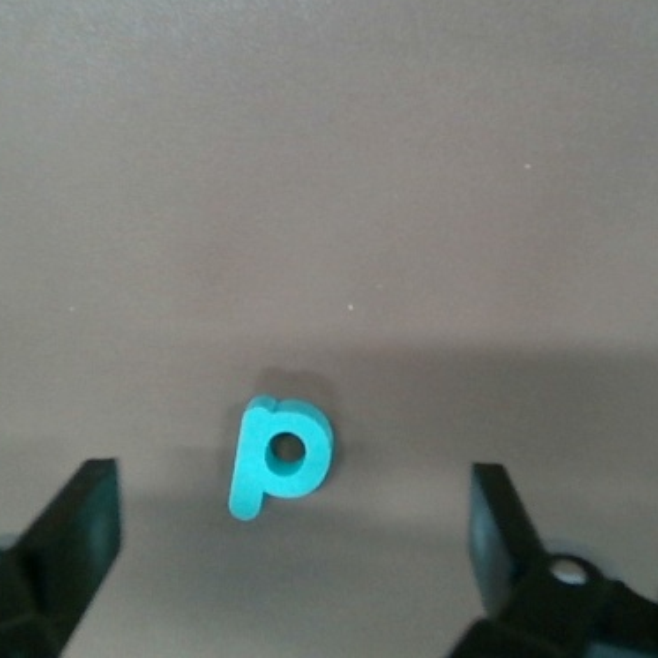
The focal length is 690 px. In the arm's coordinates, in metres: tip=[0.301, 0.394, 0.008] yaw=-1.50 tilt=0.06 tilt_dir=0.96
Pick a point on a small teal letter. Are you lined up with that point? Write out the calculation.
Small teal letter: pixel (260, 473)
Going straight down, the gripper lands at: (305, 462)
Error right in the picture ≈ -0.012 m
Error up in the picture ≈ -0.003 m
Picture right, in the arm's axes = (cos(yaw), sin(yaw)) = (cos(-1.50), sin(-1.50)) = (0.071, -0.997)
Picture up, in the arm's axes = (-sin(yaw), cos(yaw)) = (0.997, 0.071)
Move = error right × picture right + error up × picture up = -0.012 × (0.071, -0.997) + (-0.003) × (0.997, 0.071) = (-0.004, 0.012) m
Goal = tip + move = (0.301, 0.394) + (-0.004, 0.012) = (0.297, 0.406) m
Distance to move = √((-0.004)² + 0.012²) = 0.013 m
Lined up (within 0.02 m)? 0.013 < 0.02, so yes
